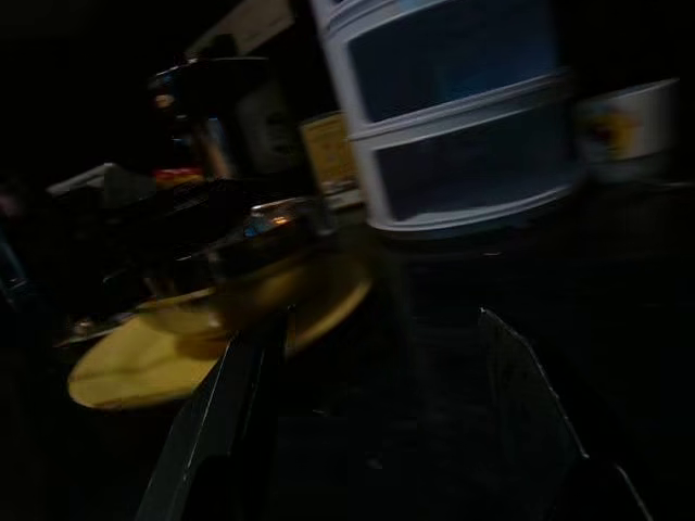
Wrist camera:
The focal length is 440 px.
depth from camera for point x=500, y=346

98 mm.

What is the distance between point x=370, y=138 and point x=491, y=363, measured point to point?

352 mm.

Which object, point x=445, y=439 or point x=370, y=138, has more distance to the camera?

Point x=370, y=138.

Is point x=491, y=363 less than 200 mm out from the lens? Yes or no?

Yes.

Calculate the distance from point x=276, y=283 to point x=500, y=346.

186 mm.

